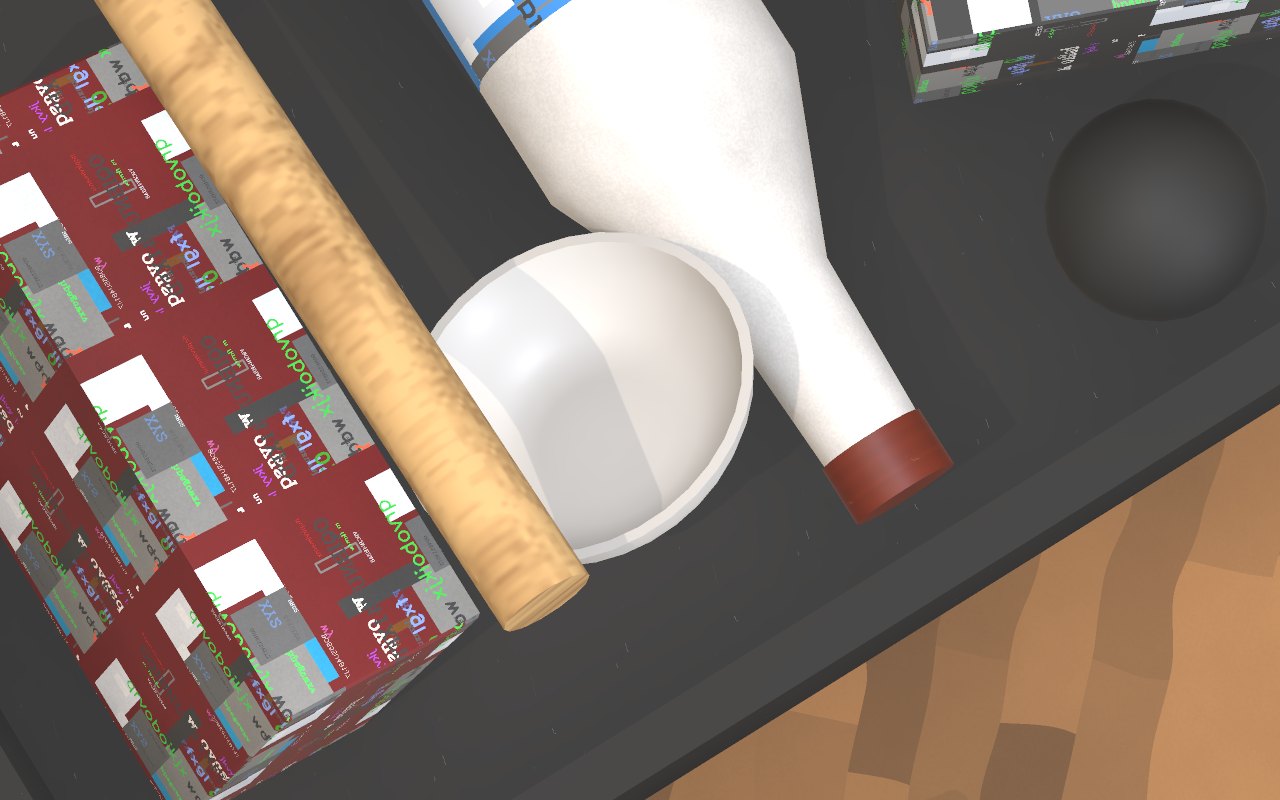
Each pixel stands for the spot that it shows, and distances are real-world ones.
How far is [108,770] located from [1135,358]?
0.30 m

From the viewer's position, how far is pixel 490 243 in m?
1.32

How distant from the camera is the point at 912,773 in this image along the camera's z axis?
1.30 metres

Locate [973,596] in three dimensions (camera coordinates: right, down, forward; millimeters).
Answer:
(90, 53, 1307)

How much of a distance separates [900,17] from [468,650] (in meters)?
0.21

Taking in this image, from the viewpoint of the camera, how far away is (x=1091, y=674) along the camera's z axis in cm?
130.4

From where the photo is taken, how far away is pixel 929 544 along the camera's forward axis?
123.4cm

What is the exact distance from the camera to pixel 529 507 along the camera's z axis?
1.19m

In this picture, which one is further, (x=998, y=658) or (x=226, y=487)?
(x=998, y=658)

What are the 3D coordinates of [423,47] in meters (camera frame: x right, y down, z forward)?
(-0.059, -0.096, 1.327)

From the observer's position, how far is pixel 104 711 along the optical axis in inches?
51.16

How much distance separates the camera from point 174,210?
1.23 metres

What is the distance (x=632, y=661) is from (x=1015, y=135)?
7.00 inches

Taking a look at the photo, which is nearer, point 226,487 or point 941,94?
point 226,487

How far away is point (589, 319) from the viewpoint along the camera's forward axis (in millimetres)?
1280

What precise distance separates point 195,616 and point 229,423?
0.05m

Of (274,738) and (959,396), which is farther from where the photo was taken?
(959,396)

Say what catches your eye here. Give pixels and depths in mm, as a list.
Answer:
- bowl [607, 380]: 1275 mm
